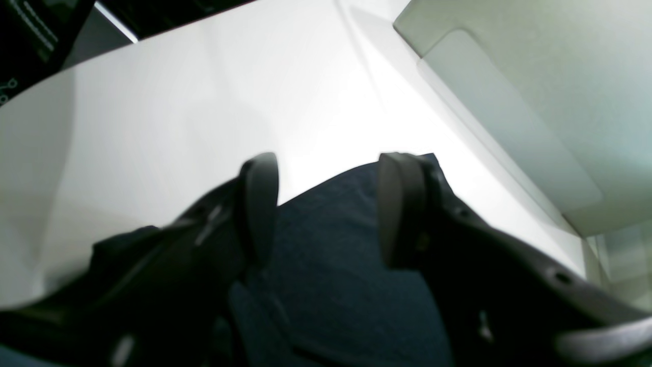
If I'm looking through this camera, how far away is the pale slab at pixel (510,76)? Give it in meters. 0.609 meters
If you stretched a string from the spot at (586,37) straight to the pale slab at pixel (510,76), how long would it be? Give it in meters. 0.135 meters
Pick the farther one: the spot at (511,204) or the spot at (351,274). the spot at (511,204)
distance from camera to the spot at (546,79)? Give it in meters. 0.583 meters
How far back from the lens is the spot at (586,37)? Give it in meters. 0.514 meters
